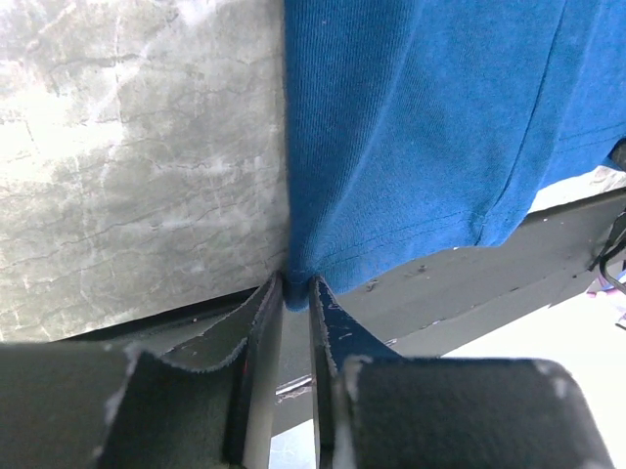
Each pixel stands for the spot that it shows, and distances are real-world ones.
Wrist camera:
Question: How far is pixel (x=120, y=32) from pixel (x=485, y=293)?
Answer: 25.4 centimetres

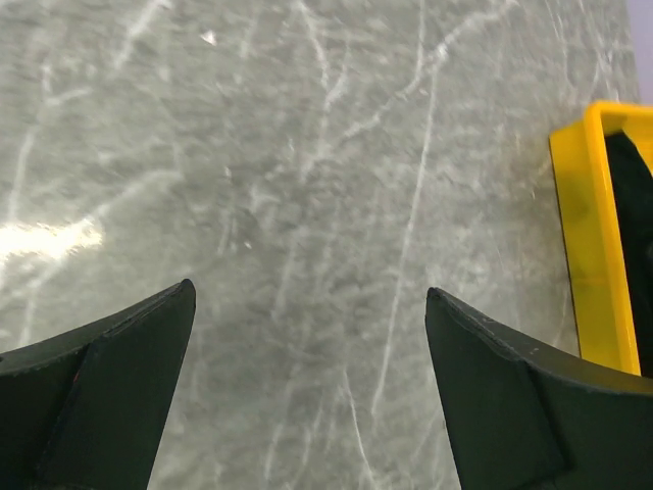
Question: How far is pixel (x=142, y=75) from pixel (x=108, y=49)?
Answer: 2.5 centimetres

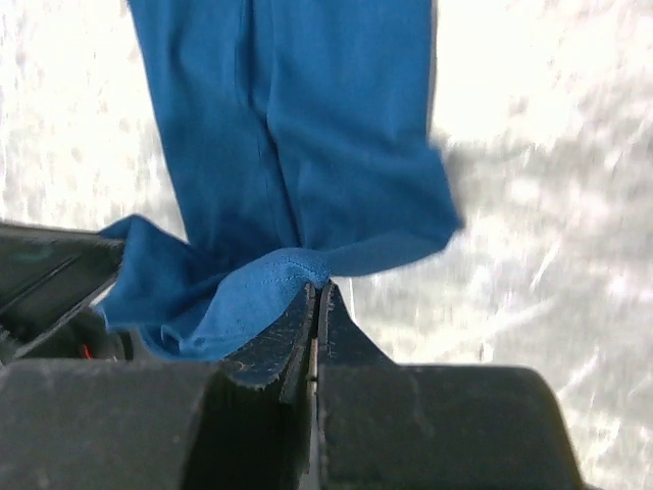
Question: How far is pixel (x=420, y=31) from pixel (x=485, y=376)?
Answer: 21.3 centimetres

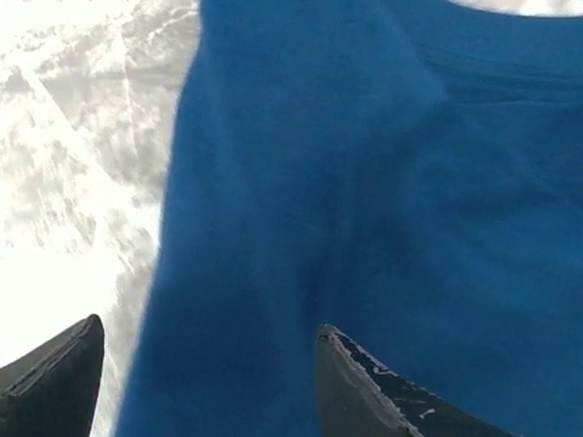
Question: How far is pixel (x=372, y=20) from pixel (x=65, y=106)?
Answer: 11.2 centimetres

